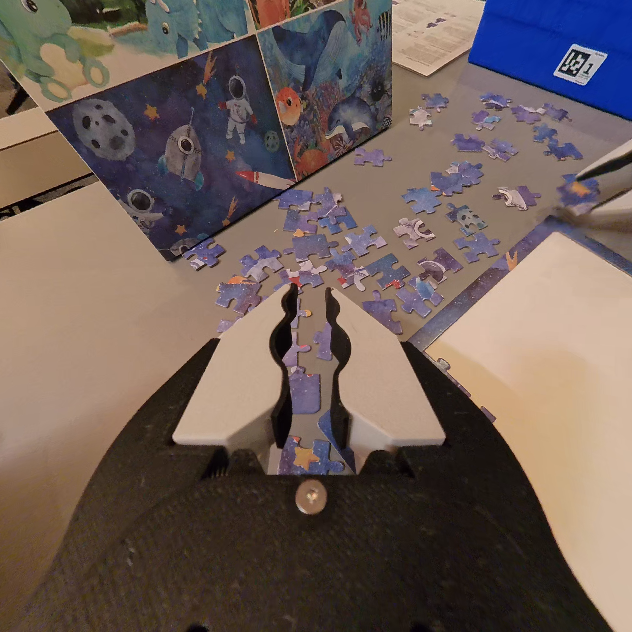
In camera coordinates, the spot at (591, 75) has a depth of 32.2 cm.
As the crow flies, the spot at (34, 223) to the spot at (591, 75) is 63.9 cm.
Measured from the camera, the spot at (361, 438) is 7.0 cm away.
